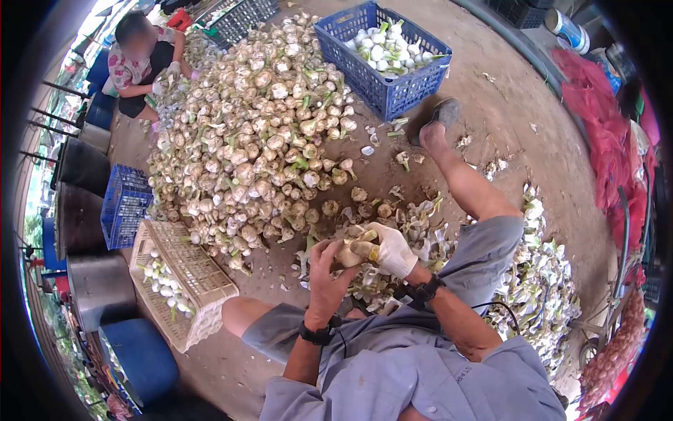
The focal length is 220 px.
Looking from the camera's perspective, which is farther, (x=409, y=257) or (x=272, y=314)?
(x=272, y=314)

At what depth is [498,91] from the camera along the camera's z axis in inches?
27.04

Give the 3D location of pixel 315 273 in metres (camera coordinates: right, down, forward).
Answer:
(-0.046, 0.103, 0.377)

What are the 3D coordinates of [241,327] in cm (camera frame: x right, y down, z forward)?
(-25.0, 28.0, 44.7)

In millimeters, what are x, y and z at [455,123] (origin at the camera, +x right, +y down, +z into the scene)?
(468, -378, 733)

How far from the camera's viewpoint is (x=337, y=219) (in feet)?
2.51

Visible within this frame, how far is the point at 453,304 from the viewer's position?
1.080ft

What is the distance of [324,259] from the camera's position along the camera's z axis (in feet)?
1.24

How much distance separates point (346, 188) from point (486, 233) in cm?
49.5

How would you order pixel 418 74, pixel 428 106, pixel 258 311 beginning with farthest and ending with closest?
pixel 428 106, pixel 418 74, pixel 258 311

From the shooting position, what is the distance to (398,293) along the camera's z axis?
39.5 cm

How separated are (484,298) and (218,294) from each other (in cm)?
87.9

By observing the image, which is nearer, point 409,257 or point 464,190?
point 409,257

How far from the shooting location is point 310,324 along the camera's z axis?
0.37 metres

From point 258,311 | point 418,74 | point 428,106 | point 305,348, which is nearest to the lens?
point 305,348

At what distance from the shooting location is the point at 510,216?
1.208 ft

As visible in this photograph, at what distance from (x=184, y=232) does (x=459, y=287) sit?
1.12m

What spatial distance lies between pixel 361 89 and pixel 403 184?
1.322ft

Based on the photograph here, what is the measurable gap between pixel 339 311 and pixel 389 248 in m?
0.44

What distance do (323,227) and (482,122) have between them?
781 millimetres

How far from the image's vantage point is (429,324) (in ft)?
1.47

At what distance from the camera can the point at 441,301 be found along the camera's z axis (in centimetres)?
33.8

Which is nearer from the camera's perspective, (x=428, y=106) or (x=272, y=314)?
(x=272, y=314)
